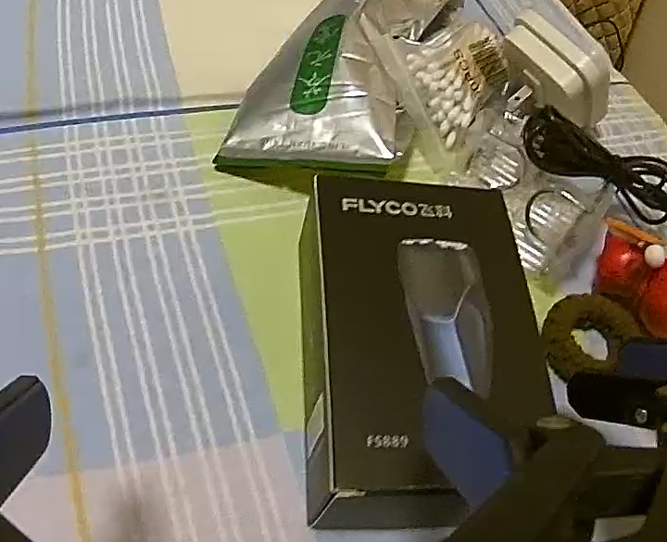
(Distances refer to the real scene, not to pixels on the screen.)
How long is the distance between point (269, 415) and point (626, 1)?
3.007ft

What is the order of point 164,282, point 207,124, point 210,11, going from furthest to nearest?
point 210,11
point 207,124
point 164,282

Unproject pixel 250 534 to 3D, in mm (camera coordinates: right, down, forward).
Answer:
(-26, 90, 222)

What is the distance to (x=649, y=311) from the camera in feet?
0.972

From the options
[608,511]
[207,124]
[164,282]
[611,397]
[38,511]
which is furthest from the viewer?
[207,124]

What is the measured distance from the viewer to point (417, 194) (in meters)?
0.268

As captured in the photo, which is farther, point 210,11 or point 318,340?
point 210,11

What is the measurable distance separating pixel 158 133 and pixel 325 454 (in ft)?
0.607

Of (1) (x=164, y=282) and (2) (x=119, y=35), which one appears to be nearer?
(1) (x=164, y=282)

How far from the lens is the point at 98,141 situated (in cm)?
30.9

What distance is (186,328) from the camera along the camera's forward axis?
26.4 cm

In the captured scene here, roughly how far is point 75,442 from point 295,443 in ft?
0.259

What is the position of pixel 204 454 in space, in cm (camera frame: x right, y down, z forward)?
(-4.4, 6.5, 23.6)

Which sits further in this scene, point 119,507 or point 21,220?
point 21,220

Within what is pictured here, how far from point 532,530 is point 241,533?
168 mm

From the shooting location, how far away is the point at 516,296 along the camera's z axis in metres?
0.249

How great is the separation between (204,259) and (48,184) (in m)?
0.080

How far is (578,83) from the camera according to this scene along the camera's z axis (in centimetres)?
34.2

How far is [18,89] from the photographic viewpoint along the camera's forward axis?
316 mm

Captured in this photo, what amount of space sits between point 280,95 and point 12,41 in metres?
0.156

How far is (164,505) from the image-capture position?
0.724 ft

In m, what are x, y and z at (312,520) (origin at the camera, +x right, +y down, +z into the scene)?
(-0.005, 0.084, 0.222)

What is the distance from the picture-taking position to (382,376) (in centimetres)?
21.9
